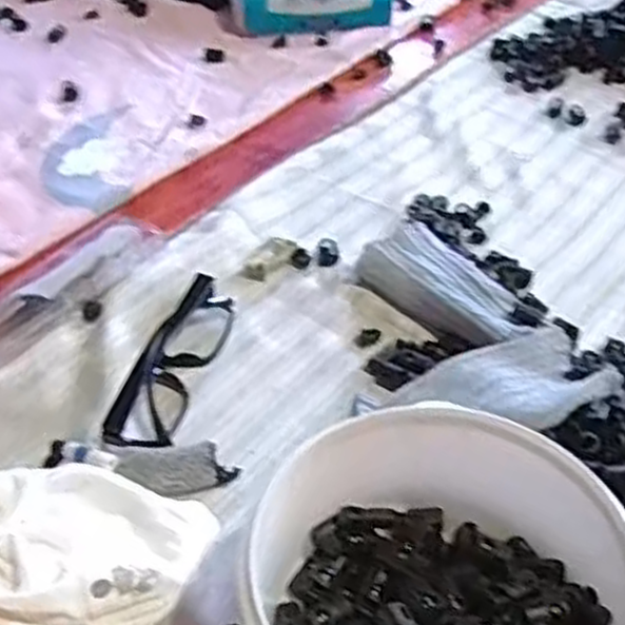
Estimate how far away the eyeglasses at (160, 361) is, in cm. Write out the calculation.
Edge pixels: (213, 276), (123, 446)
True size ~ 11.6 cm
Size in the image = sqrt((213 - 123)**2 + (446 - 276)**2) = 192 px
Focal length ~ 830 px
Distance = focal length * true size / size in the image = 830 * 11.6 / 192 = 50.1 cm
